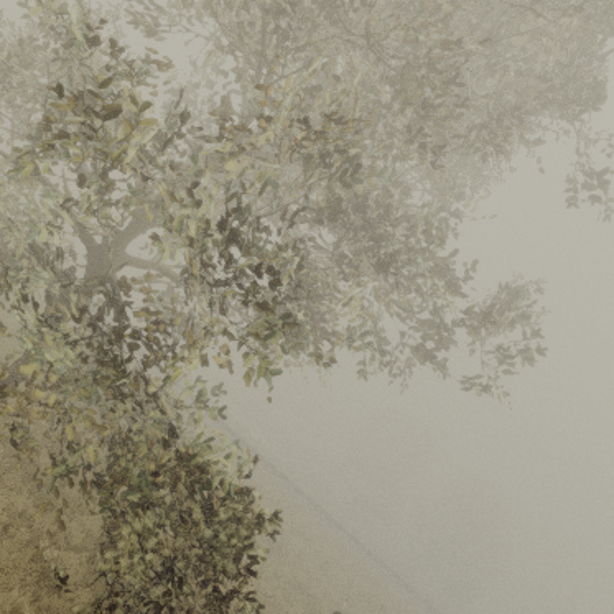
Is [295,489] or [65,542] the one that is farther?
[295,489]

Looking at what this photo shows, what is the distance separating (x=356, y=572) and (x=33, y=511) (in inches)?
985

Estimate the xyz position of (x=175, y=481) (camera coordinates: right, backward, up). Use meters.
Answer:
(-1.99, -8.10, -2.59)

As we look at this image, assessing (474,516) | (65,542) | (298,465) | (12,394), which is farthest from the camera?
(298,465)

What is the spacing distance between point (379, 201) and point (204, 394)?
4.61 meters

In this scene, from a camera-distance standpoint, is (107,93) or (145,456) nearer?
(107,93)

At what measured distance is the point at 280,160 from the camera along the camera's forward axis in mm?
6569

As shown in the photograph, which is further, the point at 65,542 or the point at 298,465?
the point at 298,465

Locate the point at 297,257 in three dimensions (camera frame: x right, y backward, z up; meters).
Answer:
(-0.16, -7.89, 0.77)

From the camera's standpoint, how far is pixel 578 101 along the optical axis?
1026cm

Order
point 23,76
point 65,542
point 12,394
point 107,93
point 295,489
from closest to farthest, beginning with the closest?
point 107,93, point 12,394, point 65,542, point 23,76, point 295,489

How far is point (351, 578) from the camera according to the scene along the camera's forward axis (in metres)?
30.3

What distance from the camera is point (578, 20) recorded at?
9.53m

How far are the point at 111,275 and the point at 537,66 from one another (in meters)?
11.8

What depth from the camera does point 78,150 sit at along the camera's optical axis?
216 inches

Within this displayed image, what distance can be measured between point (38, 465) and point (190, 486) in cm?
571

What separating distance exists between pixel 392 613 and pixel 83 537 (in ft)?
87.0

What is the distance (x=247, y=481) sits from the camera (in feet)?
96.2

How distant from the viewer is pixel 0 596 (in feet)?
24.5
